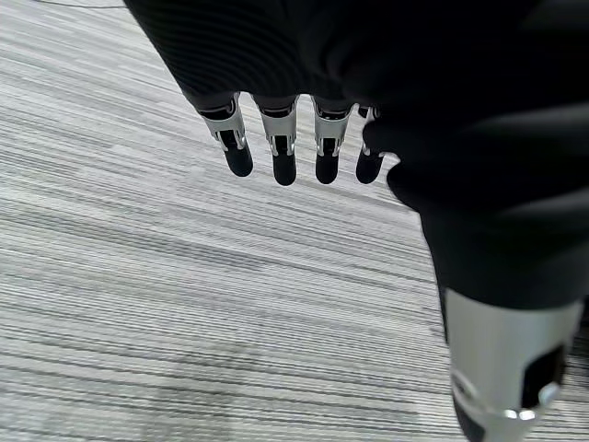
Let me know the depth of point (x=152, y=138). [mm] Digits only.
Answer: 660
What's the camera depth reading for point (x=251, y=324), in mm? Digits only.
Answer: 385
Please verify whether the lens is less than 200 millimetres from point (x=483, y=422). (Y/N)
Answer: Y
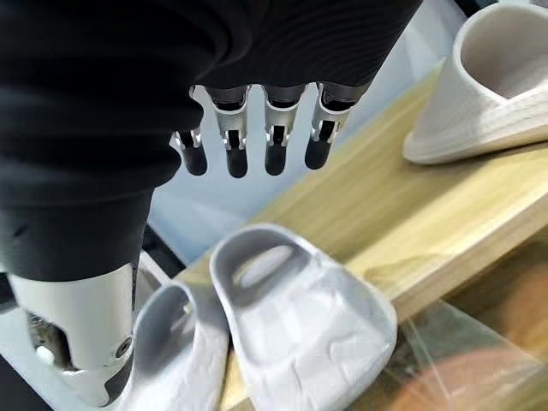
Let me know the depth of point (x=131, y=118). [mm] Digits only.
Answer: 51
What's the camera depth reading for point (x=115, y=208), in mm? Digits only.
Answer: 64
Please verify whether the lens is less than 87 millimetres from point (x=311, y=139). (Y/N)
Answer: N
